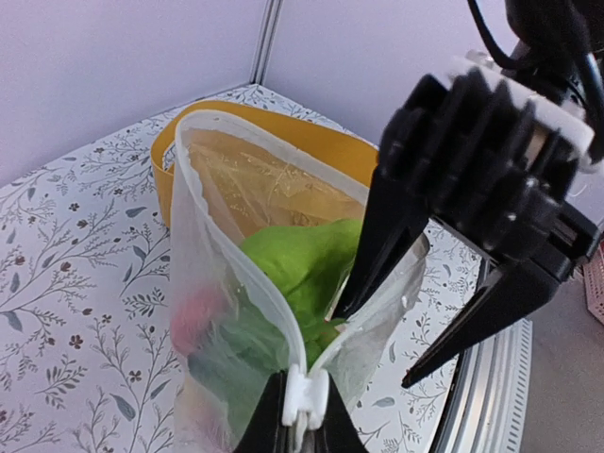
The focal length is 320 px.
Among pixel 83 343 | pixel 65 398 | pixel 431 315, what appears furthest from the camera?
pixel 431 315

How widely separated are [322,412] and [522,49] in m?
0.169

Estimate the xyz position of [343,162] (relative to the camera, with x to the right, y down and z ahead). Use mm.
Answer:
(72, -96, 511)

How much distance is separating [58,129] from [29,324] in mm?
344

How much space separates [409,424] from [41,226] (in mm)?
542

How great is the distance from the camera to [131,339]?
0.301m

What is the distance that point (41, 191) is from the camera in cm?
39.4

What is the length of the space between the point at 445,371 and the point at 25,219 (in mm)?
626

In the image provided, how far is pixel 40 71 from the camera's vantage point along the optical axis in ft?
1.140

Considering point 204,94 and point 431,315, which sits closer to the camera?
point 431,315

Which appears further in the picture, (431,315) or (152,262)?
(431,315)

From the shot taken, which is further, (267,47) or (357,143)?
(267,47)

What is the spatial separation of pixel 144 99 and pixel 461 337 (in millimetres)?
676

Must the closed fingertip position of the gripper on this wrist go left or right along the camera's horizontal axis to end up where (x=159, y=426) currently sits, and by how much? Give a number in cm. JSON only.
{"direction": "left", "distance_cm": 13.4}

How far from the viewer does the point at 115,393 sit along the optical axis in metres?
0.256

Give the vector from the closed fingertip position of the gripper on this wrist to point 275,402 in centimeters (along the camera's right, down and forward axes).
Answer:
(-0.7, -0.5, -2.0)

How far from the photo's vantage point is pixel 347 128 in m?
0.833

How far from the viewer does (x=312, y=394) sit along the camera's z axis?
0.254ft

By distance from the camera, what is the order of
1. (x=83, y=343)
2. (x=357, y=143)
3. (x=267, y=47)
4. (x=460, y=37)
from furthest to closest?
(x=267, y=47)
(x=460, y=37)
(x=357, y=143)
(x=83, y=343)

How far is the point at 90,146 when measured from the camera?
0.491m

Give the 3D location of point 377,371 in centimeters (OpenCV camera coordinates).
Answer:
(9.3, 17.8, 35.0)

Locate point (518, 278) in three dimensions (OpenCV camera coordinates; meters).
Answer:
(0.079, 0.020, 0.097)

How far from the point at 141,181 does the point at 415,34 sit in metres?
0.646

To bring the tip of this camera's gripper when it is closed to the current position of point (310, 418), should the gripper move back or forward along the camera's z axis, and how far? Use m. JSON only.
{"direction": "back", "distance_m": 0.023}

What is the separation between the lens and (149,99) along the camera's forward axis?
59.0 centimetres

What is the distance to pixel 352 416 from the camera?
0.304 m

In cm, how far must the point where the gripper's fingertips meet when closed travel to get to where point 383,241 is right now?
6.6
